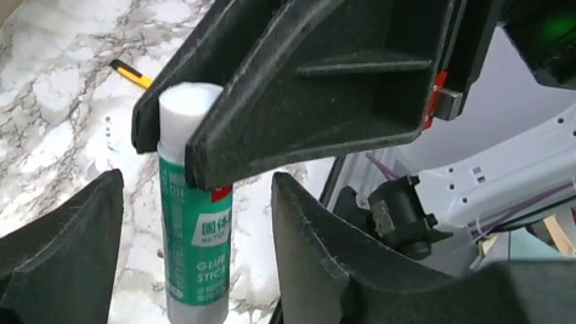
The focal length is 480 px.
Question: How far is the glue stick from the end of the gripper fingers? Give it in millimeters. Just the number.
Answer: 27

